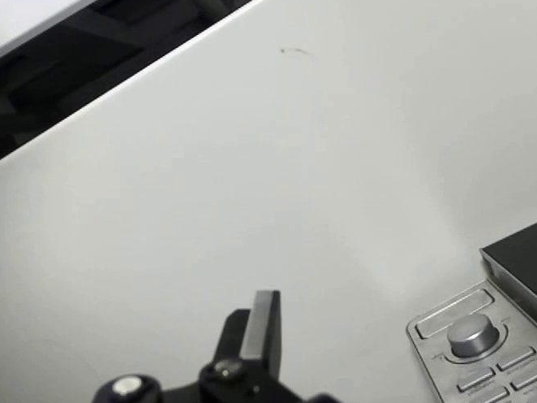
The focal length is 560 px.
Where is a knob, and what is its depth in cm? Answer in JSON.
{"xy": [473, 335], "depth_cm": 35.9}
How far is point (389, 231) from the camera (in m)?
0.439
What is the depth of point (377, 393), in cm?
47.6
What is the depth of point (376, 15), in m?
0.396
